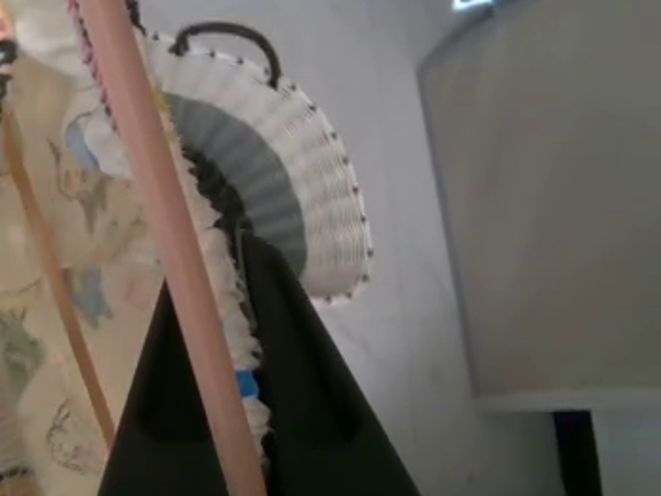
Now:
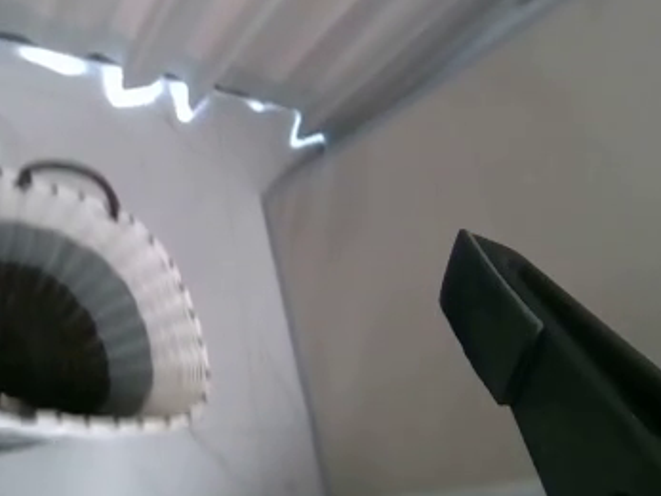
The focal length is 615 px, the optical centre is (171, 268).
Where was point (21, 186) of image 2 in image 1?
[177, 52]
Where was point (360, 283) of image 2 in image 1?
[533, 162]
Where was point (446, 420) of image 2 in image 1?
[627, 314]
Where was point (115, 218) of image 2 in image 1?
[274, 86]
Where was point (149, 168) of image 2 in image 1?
[294, 39]
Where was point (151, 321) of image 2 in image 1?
[306, 198]
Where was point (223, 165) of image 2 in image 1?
[376, 32]
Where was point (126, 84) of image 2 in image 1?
out of view
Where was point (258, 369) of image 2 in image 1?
[406, 254]
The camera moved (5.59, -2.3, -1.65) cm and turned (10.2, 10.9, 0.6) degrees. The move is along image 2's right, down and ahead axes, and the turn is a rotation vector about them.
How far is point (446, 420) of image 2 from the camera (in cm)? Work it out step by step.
Match in image 1: (627, 314)
Lens distortion: too large to triangulate
Depth ≈ 115.7 cm
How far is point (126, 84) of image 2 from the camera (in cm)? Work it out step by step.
Match in image 1: out of view, so can't triangulate
Depth ≈ 153.2 cm
